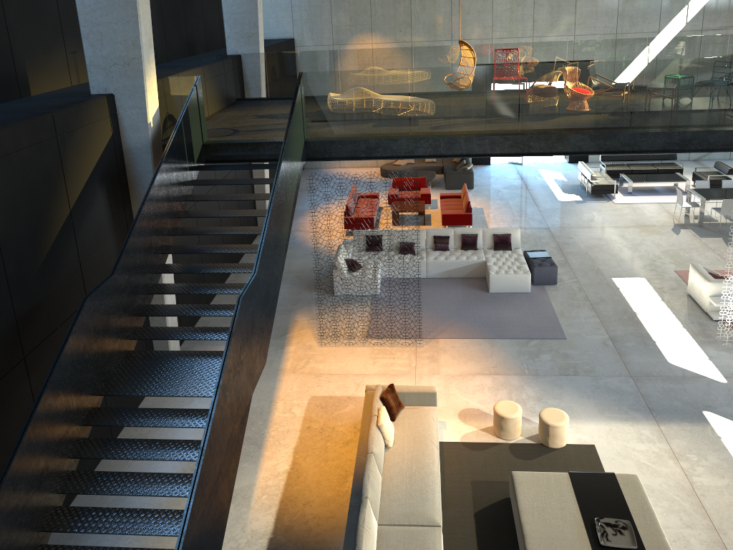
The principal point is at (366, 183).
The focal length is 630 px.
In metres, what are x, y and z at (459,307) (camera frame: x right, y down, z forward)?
(1.87, 2.50, 12.64)

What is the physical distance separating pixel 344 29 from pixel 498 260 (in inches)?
460

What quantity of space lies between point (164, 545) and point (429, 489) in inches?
125

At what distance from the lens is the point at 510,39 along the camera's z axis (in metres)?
21.9

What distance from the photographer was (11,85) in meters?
9.05

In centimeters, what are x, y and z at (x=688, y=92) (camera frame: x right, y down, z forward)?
(645, -182, 1257)

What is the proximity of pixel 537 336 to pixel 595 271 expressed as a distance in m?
3.39

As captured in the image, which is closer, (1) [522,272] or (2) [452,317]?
(2) [452,317]

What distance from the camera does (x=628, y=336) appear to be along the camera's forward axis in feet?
37.2

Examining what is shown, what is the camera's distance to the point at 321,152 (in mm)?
10507

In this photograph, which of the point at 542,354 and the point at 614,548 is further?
the point at 542,354

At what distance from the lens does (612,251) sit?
15026mm

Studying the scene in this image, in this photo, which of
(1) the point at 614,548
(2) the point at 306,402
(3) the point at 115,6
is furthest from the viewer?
(2) the point at 306,402

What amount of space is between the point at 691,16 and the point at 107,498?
2167 cm

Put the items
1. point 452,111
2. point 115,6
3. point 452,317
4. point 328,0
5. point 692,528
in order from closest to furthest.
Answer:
point 692,528
point 115,6
point 452,317
point 452,111
point 328,0

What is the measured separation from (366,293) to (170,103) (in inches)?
485

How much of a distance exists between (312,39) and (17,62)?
1408 centimetres

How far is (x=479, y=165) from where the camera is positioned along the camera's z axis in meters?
23.2

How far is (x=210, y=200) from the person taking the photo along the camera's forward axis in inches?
377

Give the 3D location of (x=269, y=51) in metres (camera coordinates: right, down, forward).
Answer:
(-2.91, -3.96, 18.85)

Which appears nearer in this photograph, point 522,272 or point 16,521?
point 16,521

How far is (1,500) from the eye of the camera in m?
5.45

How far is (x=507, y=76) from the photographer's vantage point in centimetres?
1499
